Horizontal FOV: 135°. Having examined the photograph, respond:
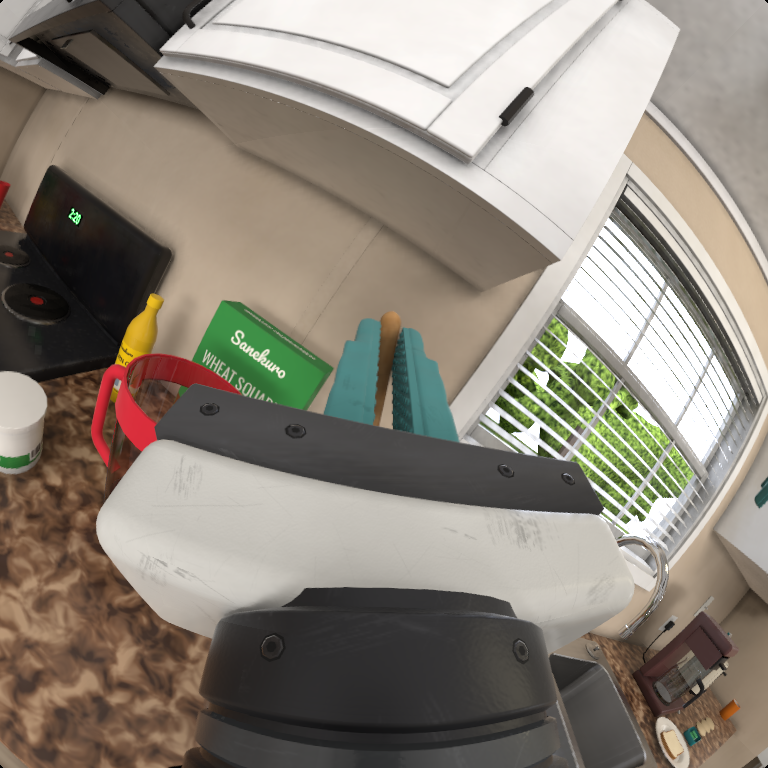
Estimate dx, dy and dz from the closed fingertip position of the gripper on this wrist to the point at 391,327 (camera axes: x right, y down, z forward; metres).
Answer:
(0.003, -0.009, -0.002)

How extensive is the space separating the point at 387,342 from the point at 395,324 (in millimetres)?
12

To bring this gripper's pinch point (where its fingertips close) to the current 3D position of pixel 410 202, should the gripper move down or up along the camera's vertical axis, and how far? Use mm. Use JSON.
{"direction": "up", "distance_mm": 193}

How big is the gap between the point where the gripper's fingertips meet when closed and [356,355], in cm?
5.5

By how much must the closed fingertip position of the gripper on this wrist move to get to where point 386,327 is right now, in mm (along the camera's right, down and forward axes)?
(0, -9, -2)

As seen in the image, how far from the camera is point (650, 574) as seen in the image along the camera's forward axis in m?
0.633

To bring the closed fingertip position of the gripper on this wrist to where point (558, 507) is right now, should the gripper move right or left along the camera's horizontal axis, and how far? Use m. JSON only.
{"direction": "right", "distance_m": 0.040}

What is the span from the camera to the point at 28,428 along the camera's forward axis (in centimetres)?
20.6

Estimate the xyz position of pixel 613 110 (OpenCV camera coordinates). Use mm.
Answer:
(249, -297, 200)

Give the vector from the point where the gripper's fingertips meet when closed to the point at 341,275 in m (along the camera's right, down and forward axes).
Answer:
(-0.075, -0.164, 0.355)

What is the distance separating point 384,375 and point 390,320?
32 mm

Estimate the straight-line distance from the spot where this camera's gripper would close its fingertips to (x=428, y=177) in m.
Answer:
0.186

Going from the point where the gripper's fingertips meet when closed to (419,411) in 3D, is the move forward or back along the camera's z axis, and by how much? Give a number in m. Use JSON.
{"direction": "back", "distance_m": 0.076}

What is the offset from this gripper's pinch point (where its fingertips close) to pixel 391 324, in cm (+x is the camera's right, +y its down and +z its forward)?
(0.3, -1.0, -0.2)

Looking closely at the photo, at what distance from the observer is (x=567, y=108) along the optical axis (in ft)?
0.678

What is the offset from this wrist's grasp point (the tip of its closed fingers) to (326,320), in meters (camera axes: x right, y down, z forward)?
(-0.102, -0.088, 0.373)

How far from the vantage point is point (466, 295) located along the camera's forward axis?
53.7cm

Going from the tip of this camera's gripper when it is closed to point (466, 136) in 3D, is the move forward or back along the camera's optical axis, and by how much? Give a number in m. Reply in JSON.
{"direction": "forward", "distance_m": 0.022}

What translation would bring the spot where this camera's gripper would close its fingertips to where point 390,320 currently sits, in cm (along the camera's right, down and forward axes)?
(0.2, -1.3, -0.2)
